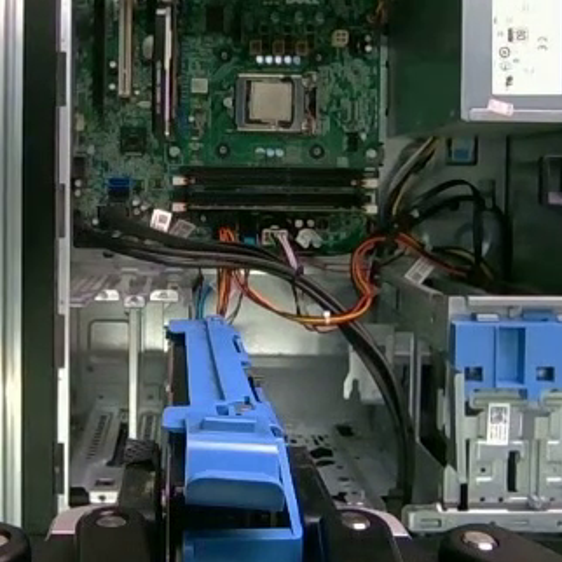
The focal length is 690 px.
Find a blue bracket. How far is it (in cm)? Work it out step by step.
Position in the image: (536, 353)
Endpoints: (521, 318), (521, 395)
Size in the image = 395 - 318 = 77 px
True size ~ 4.5 cm
Depth = focal length * true size / size in the image = 690 * 4.5 / 77 = 40.3 cm
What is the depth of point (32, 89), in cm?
39.4
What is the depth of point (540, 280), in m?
0.49
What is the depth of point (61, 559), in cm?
10.6
